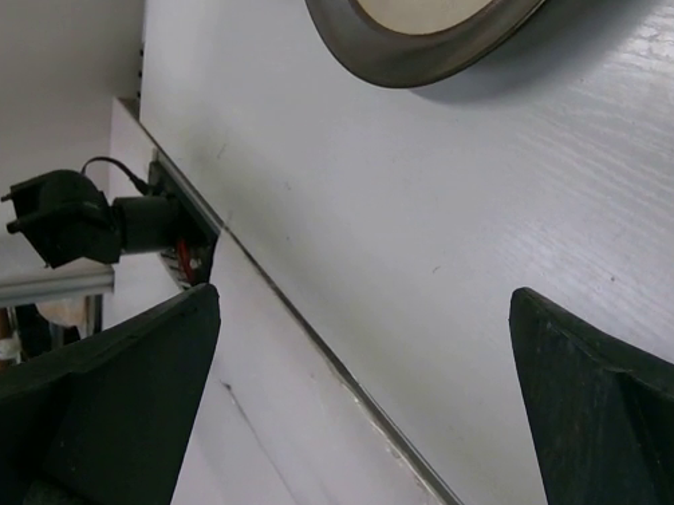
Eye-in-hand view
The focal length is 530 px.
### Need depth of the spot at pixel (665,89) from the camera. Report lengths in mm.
178 millimetres or so.

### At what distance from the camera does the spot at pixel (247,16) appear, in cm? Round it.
Roughly 44 centimetres.

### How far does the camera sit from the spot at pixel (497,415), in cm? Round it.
26 centimetres, roughly.

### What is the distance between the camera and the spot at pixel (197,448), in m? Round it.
Around 0.64 metres.

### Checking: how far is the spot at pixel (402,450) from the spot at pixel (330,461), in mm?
Estimated: 89 millimetres.

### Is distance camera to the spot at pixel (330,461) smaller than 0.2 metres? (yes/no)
No

